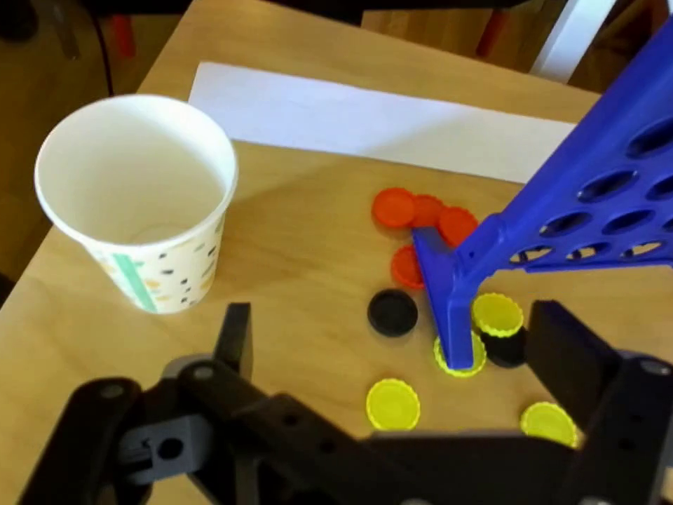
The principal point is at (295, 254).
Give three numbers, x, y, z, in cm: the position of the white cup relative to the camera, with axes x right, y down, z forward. (-9.2, -3.0, 29.5)
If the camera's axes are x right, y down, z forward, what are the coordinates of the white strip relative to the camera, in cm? (6.3, -10.4, 40.3)
